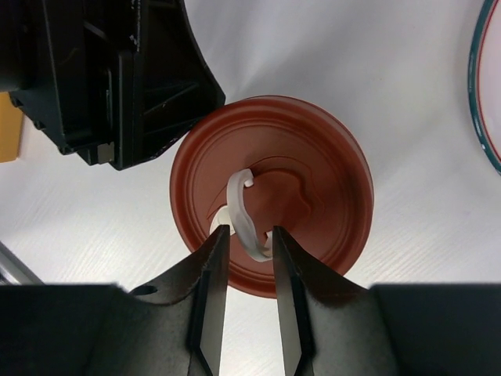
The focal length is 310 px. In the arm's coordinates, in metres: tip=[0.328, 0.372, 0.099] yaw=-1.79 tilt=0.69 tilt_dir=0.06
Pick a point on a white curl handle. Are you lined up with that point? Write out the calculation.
White curl handle: pixel (236, 205)
Spot straight below the gripper: (250, 231)
Offset right in the picture ≈ -0.007 m
Offset up in the picture ≈ 0.013 m
Picture right, in the arm's axes = (cos(yaw), sin(yaw)) = (cos(-1.79), sin(-1.79)) = (-0.217, -0.976)
Picture up, in the arm's axes = (-sin(yaw), cos(yaw)) = (0.976, -0.217)
Move = offset right × picture right + offset up × picture up = -0.007 × (-0.217, -0.976) + 0.013 × (0.976, -0.217) = (0.014, 0.004) m
Goal = tip + move = (0.328, 0.372) + (0.014, 0.004) = (0.342, 0.376) m
Distance to move = √(0.014² + 0.004²) = 0.015 m
Lined up (within 0.02 m)? 0.015 < 0.02, so yes
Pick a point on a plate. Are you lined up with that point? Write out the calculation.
Plate: pixel (484, 103)
Spot straight below the gripper: (250, 231)
Offset right in the picture ≈ 0.122 m
Offset up in the picture ≈ 0.061 m
Picture right, in the arm's axes = (cos(yaw), sin(yaw)) = (cos(-1.79), sin(-1.79)) = (-0.217, -0.976)
Picture up, in the arm's axes = (-sin(yaw), cos(yaw)) = (0.976, -0.217)
Move = offset right × picture right + offset up × picture up = 0.122 × (-0.217, -0.976) + 0.061 × (0.976, -0.217) = (0.033, -0.132) m
Goal = tip + move = (0.328, 0.372) + (0.033, -0.132) = (0.361, 0.240) m
Distance to move = √(0.033² + (-0.132)²) = 0.136 m
Lined up (within 0.02 m)? 0.136 ≥ 0.02, so no
